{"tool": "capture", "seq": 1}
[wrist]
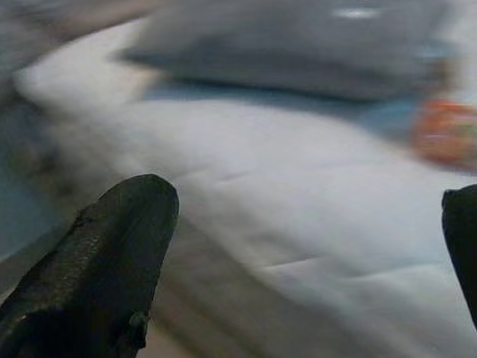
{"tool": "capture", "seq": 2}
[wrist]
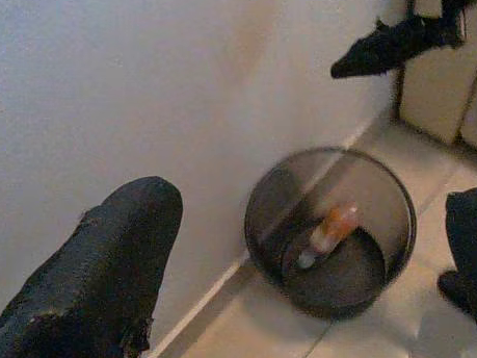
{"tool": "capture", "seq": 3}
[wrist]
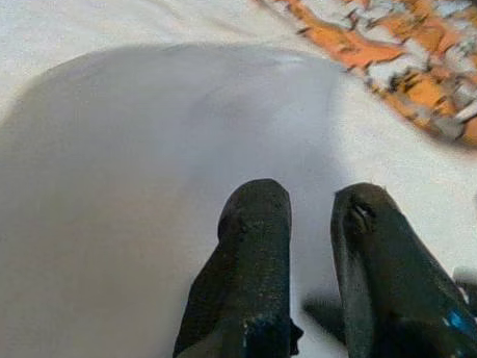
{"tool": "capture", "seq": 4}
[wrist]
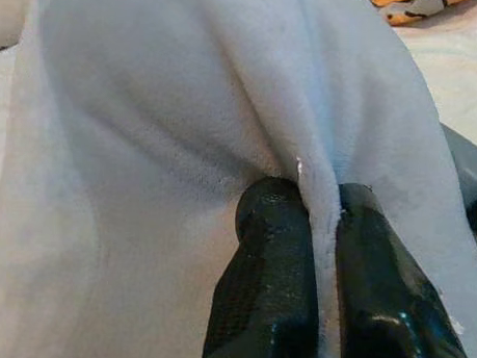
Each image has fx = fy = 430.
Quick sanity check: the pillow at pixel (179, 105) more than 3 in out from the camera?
Yes
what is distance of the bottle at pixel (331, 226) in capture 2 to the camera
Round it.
~32 in
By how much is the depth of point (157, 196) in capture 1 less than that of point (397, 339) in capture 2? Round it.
27 in
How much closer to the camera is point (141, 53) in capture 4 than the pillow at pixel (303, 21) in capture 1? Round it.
15 in
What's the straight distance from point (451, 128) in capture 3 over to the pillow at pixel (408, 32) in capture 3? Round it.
~14 in
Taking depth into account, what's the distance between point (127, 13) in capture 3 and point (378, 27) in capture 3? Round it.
~20 in
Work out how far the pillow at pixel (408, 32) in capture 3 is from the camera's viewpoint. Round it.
~34 in
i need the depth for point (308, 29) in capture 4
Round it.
~4 in
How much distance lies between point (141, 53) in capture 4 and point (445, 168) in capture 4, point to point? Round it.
~3 in
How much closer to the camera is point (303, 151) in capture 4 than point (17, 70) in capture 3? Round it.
15 in
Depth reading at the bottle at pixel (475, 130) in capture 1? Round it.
~15 in
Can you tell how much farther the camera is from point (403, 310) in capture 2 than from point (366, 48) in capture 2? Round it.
~21 in
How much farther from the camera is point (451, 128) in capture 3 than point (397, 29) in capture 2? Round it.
14 in
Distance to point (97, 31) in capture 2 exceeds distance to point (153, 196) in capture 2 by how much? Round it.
~9 in
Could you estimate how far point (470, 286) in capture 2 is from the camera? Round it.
~3 in
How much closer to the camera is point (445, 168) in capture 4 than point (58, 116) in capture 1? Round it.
28 in
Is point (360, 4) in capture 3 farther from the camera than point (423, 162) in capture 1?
Yes
